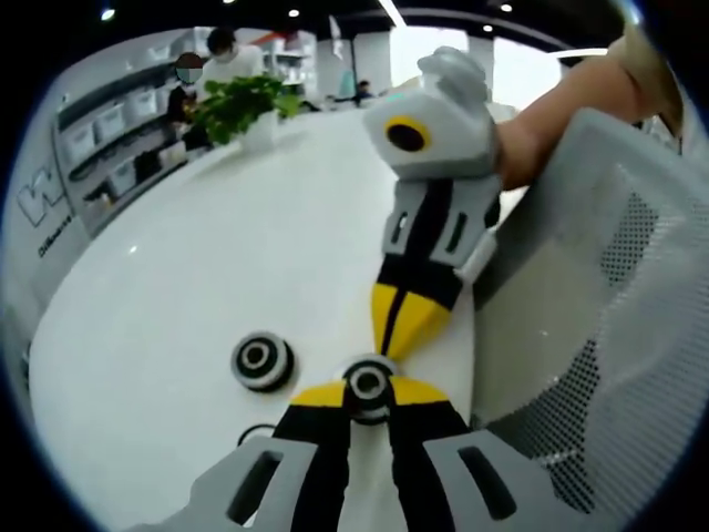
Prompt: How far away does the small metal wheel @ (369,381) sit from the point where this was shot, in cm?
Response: 12.9

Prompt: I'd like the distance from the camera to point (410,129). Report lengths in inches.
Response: 4.4

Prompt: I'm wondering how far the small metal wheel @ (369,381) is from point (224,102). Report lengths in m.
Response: 0.769

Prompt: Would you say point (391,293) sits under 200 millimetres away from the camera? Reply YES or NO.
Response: YES

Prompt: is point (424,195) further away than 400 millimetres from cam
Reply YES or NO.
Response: NO

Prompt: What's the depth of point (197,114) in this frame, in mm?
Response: 479

